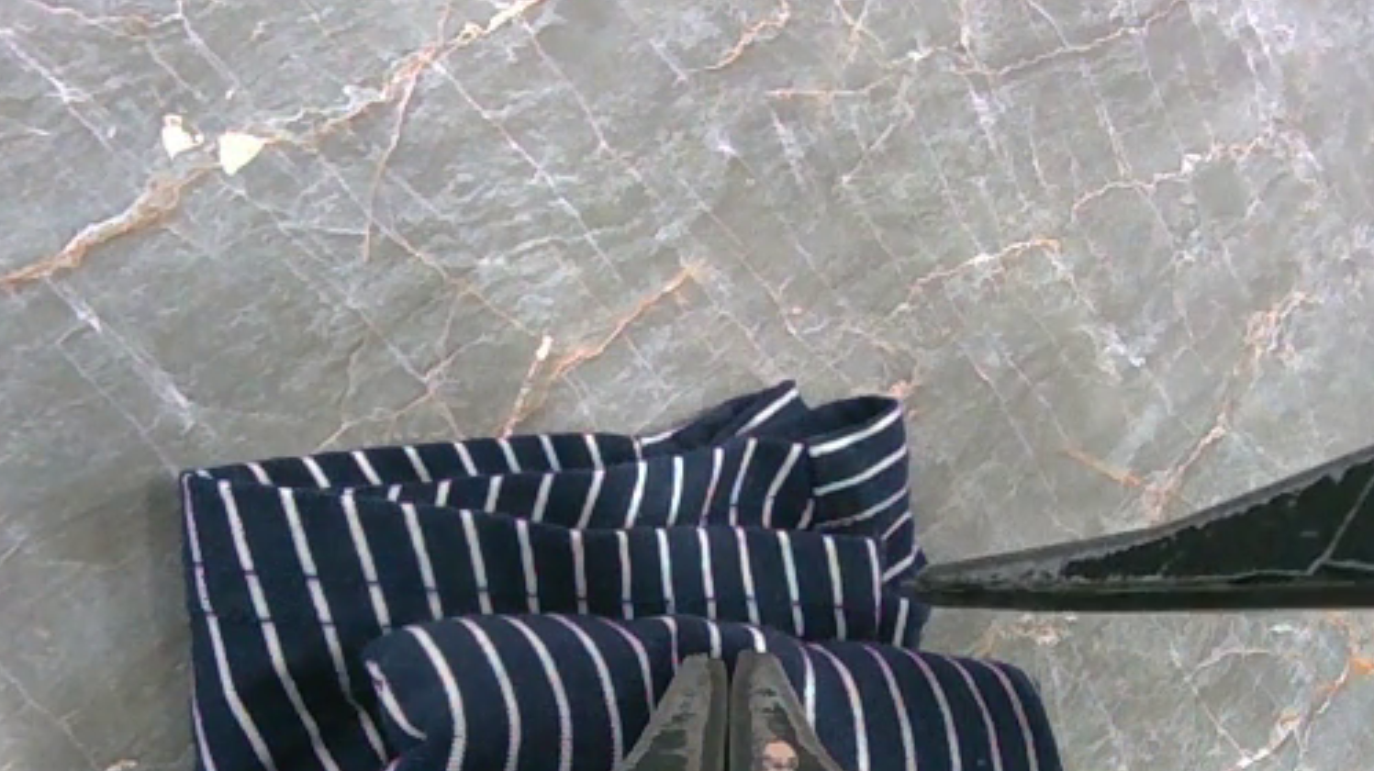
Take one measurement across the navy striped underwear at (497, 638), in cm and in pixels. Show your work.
Physical size ≈ 9.2 cm
Edges: (190, 632), (914, 647)
Apparent size = √((914 − 190)² + (647 − 632)²) = 724 px
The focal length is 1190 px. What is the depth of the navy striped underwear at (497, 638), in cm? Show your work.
Distance from the camera = focal length × physical size / apparent size = 1190 × 9.2 / 724 = 15.1 cm
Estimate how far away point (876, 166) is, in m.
0.21
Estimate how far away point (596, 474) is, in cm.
16.6
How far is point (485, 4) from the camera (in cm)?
18.1
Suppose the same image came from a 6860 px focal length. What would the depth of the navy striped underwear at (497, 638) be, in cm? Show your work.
Distance from the camera = focal length × physical size / apparent size = 6860 × 9.2 / 724 = 87.2 cm
